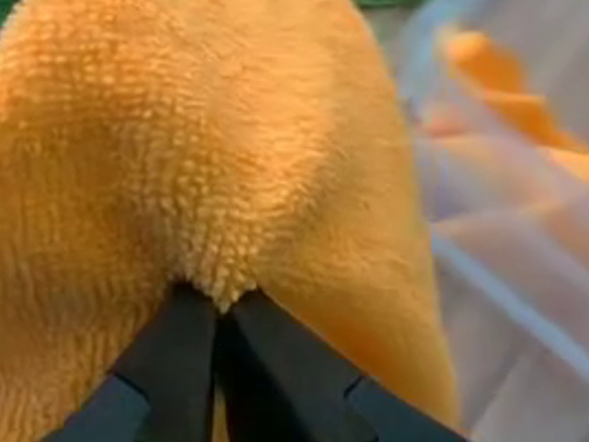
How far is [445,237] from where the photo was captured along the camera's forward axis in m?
0.36

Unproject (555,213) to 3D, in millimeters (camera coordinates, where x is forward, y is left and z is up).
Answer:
(358, -118, 4)

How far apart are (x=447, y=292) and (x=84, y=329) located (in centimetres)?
39.5

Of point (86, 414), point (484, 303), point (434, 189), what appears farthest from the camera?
point (484, 303)

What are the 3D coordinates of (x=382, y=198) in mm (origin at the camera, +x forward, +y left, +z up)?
(117, -13, 4)

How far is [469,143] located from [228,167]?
273 millimetres

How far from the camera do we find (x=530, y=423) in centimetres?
45.9

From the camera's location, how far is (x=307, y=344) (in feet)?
0.28

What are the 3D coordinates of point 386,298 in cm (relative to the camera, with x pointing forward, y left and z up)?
(11.3, -1.3, -1.2)

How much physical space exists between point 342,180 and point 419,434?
0.05 m

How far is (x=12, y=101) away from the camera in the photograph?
0.09m

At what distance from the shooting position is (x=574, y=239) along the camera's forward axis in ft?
1.19

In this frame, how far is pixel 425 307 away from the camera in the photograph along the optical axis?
12.1 cm

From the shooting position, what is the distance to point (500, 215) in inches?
12.98

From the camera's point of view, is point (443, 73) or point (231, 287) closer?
point (231, 287)

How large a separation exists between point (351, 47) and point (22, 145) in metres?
0.06

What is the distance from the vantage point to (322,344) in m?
0.09

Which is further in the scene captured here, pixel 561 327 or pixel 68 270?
pixel 561 327

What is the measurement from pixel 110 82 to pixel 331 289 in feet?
0.14

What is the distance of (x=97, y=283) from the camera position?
0.10m

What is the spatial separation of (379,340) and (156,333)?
4.1 cm

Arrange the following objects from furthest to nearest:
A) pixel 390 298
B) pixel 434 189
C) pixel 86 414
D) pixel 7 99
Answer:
pixel 434 189, pixel 390 298, pixel 7 99, pixel 86 414
